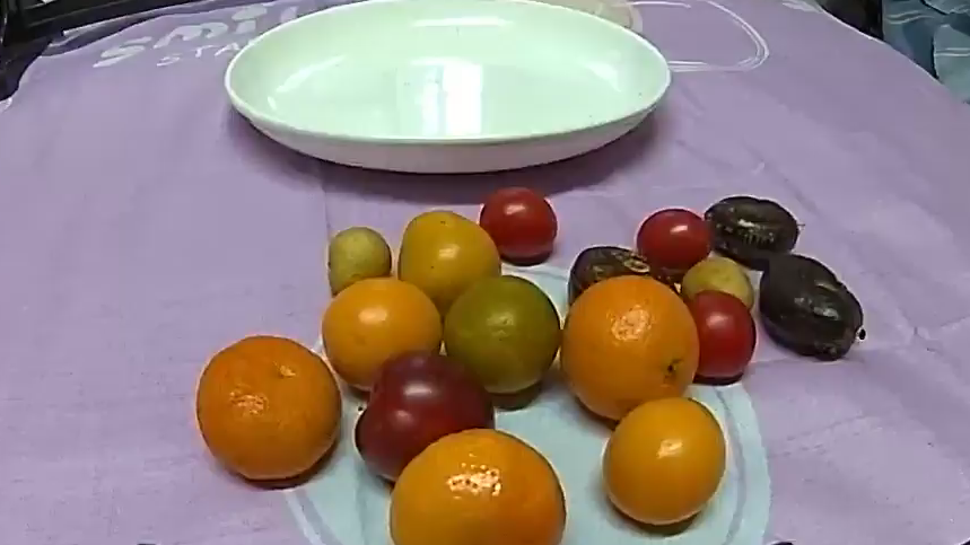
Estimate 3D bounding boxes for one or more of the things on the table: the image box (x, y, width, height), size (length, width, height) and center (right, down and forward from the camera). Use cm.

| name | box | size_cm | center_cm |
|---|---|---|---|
| orange fruit | [602, 397, 124, 129] | [3.2, 2.9, 2.8] | [4.9, 5.5, 18.6] |
| orange fruit | [195, 336, 146, 146] | [4.1, 3.3, 3.0] | [-6.3, 4.3, 19.4] |

